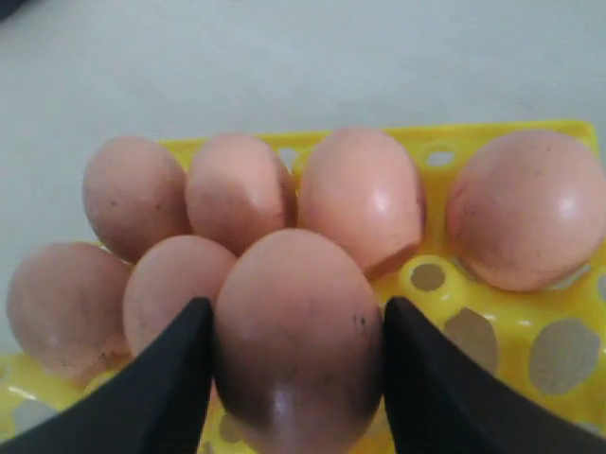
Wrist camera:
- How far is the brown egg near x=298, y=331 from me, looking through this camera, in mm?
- Looks like 96mm.
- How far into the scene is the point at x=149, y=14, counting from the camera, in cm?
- That's 41.5cm.
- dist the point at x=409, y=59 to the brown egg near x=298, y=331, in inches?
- Approximately 8.7in.
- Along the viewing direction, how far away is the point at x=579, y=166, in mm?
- Close to 125mm.
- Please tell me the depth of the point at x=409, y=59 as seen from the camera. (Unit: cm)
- It's about 27.4cm away.
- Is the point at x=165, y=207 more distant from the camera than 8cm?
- Yes.
